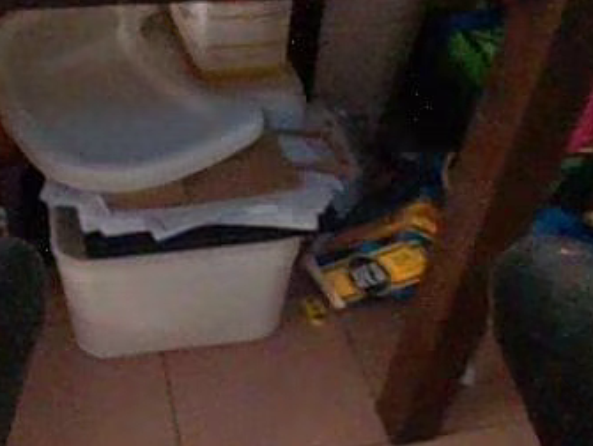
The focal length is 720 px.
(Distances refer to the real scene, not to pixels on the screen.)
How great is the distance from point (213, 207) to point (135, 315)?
0.187m

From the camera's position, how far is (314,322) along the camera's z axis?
1006 mm

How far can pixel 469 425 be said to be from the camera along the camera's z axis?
923 mm

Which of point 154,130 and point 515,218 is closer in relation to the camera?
point 515,218

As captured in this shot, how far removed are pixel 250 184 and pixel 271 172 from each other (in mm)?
34

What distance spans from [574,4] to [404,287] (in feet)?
1.790

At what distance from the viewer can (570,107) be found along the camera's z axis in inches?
24.28

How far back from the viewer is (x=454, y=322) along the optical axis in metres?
0.802

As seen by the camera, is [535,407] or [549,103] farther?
[549,103]

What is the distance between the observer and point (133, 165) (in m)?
0.801

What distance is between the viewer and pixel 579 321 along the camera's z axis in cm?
8.1

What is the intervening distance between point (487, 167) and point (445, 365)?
28.0cm

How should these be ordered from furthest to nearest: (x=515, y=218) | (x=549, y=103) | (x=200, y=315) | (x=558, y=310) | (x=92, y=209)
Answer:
(x=200, y=315) → (x=92, y=209) → (x=515, y=218) → (x=549, y=103) → (x=558, y=310)

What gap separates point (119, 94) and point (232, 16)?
0.205 m

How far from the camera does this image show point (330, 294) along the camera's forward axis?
40.14 inches

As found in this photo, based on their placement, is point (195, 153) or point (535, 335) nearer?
point (535, 335)

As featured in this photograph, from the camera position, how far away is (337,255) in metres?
1.027

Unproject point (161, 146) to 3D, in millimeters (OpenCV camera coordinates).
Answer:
(-156, -90, 827)

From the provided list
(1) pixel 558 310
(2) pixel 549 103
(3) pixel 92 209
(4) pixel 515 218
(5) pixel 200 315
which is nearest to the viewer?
(1) pixel 558 310

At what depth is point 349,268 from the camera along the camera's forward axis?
102.2 cm

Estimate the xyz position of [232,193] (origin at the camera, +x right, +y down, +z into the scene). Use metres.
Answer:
(-0.075, -0.034, 0.848)

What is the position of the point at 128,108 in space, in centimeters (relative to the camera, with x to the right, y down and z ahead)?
(-20.6, -14.0, 86.8)

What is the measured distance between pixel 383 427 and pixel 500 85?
46.4cm
